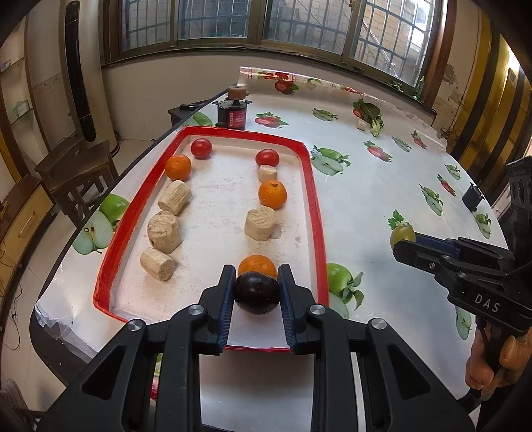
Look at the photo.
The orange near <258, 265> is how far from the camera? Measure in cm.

17.0

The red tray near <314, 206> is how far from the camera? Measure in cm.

23.2

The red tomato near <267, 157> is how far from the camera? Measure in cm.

28.1

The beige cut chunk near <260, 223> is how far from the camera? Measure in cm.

20.1

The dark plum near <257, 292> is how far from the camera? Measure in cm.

10.5

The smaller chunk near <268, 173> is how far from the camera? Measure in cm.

26.8

